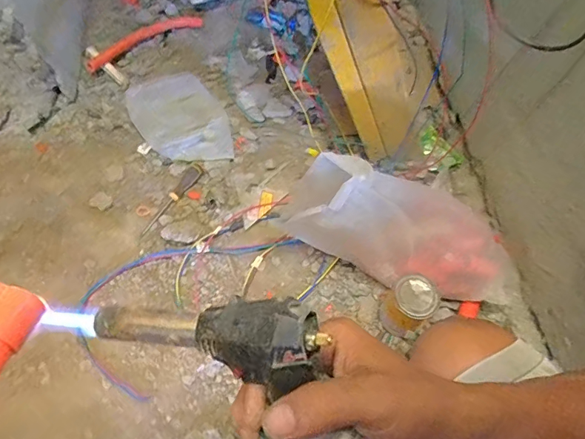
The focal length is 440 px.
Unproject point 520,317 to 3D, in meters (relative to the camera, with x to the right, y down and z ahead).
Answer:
(0.415, 0.177, 0.803)

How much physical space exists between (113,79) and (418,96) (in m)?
0.795

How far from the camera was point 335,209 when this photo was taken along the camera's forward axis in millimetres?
698

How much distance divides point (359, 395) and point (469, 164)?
2.795ft

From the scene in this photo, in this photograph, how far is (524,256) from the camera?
0.803m

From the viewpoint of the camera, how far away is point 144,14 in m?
1.376

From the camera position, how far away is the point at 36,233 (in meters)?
0.912

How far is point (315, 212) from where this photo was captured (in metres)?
0.716

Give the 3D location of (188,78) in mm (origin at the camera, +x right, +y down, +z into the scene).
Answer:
(-267, -361, 1137)

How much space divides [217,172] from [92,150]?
11.81 inches

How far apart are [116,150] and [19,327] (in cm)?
84.3

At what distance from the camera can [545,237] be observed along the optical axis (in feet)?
2.443

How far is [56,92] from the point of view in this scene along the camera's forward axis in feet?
3.565

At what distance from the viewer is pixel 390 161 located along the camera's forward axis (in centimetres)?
103.0

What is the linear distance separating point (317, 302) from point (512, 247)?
389mm

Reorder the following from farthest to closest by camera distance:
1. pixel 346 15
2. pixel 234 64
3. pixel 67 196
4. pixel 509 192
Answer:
1. pixel 234 64
2. pixel 67 196
3. pixel 509 192
4. pixel 346 15

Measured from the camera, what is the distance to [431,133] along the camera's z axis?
1.070m

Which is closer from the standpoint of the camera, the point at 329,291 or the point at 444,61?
the point at 329,291

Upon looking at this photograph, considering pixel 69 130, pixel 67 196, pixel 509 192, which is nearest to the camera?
pixel 509 192

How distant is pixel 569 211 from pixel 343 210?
343 mm

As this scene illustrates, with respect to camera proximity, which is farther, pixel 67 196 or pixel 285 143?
pixel 285 143

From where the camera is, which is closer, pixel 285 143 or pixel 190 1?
pixel 285 143

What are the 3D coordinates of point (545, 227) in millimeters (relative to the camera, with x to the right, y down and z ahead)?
(424, 13, 742)
